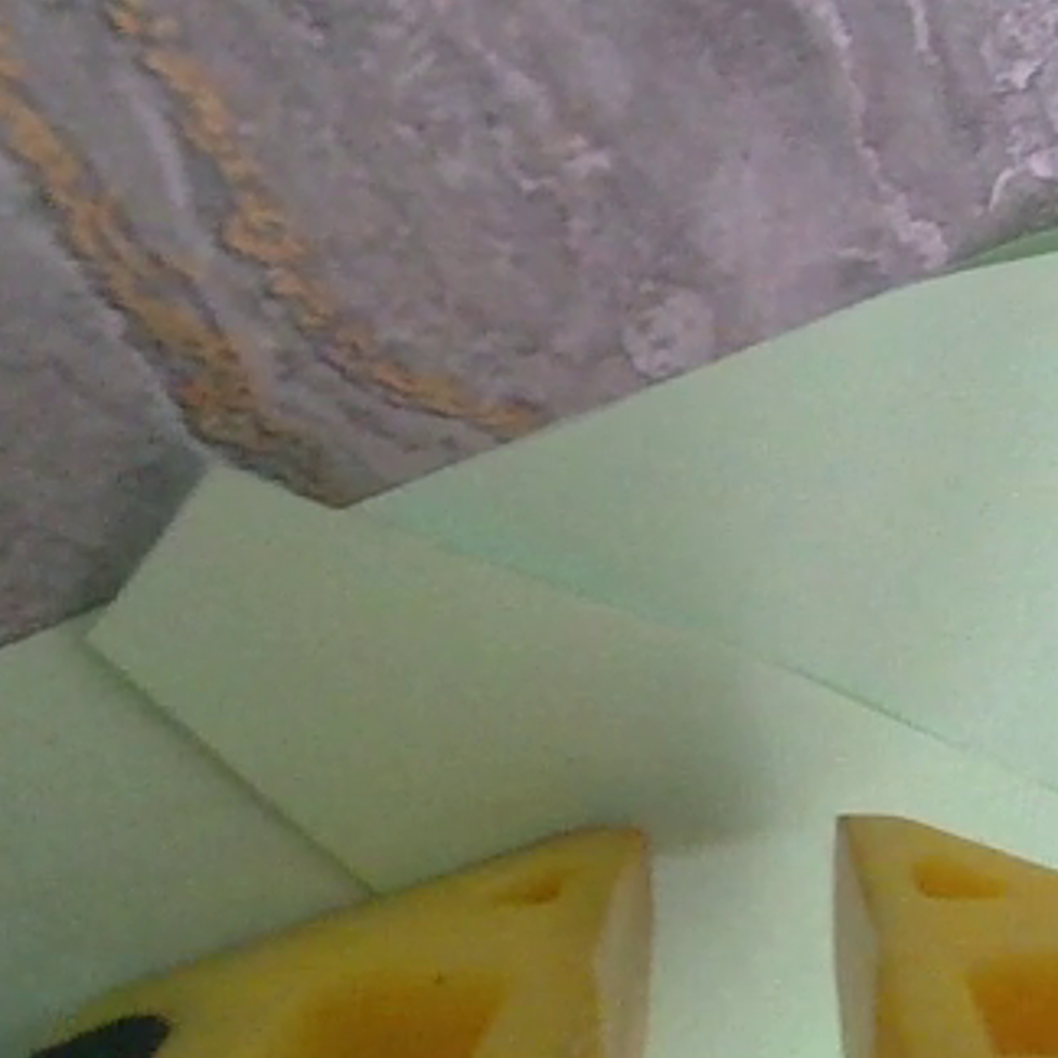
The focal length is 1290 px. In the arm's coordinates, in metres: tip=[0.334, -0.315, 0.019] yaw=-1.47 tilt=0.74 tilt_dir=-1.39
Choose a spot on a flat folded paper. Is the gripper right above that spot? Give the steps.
Flat folded paper: pixel (791, 537)
Where the gripper would land: (694, 863)
Error right in the picture ≈ 0.009 m
Error up in the picture ≈ 0.024 m
Picture right, in the arm's axes = (cos(yaw), sin(yaw)) = (cos(-1.47), sin(-1.47)) = (0.101, -0.995)
Picture up, in the arm's axes = (-sin(yaw), cos(yaw)) = (0.995, 0.101)
Move = error right × picture right + error up × picture up = 0.009 × (0.101, -0.995) + 0.024 × (0.995, 0.101) = (0.025, -0.007) m
New position = tip + move = (0.334, -0.315) + (0.025, -0.007) = (0.359, -0.322) m
Length of the move = √(0.025² + (-0.007)²) = 0.026 m
Lined up (within 0.02 m)? 0.026 ≥ 0.02, so no
